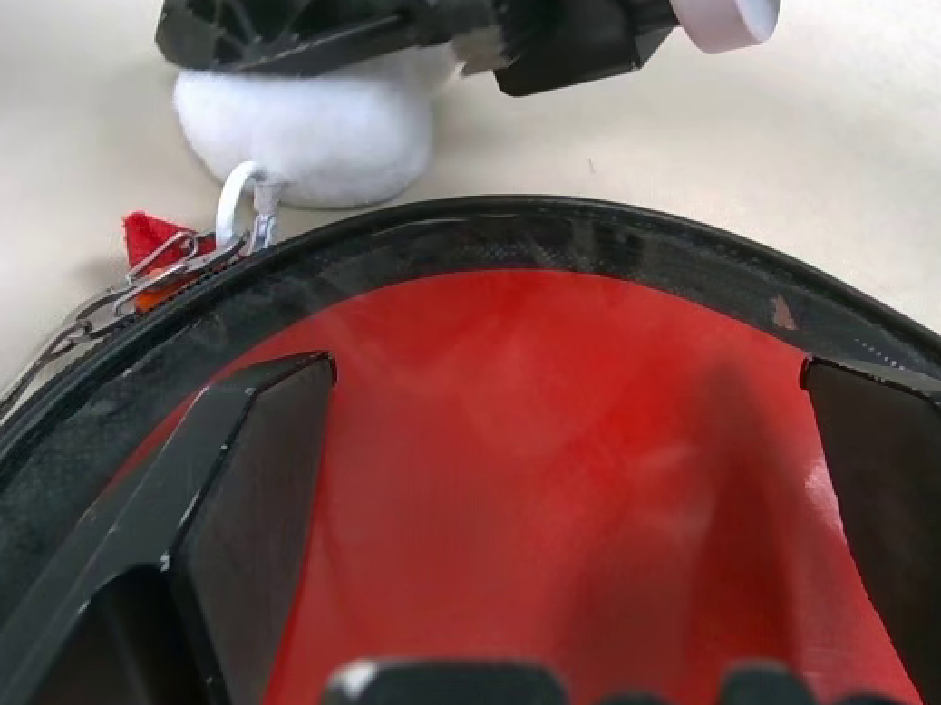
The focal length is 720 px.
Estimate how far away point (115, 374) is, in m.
0.106
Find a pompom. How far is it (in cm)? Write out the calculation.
Position in the image: (307, 135)
Edges: (193, 146), (433, 124)
Size in pixels = sqrt((433 - 193)**2 + (146 - 124)**2) = 241 px
True size ~ 4.9 cm
Depth = focal length * true size / size in pixels = 720 * 4.9 / 241 = 14.6 cm
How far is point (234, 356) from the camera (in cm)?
11.4
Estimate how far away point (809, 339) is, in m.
0.131
